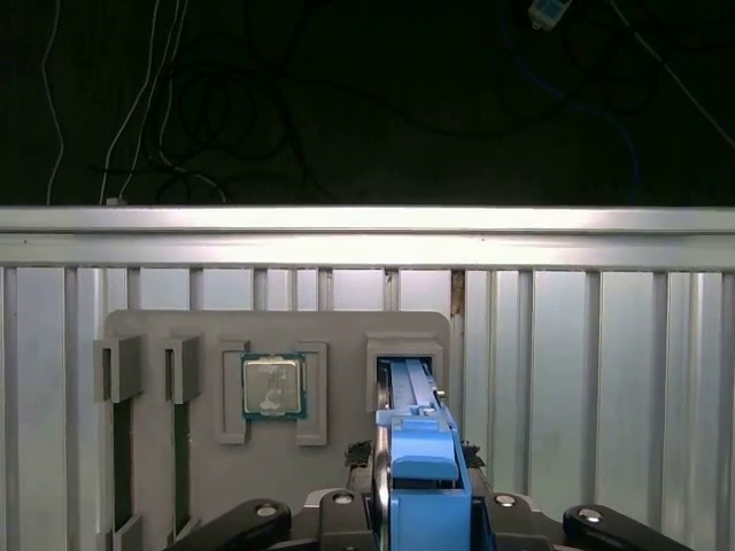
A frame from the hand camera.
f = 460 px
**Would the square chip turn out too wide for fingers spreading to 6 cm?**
No.

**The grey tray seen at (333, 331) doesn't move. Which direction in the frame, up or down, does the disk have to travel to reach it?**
up

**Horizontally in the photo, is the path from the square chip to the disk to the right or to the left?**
right

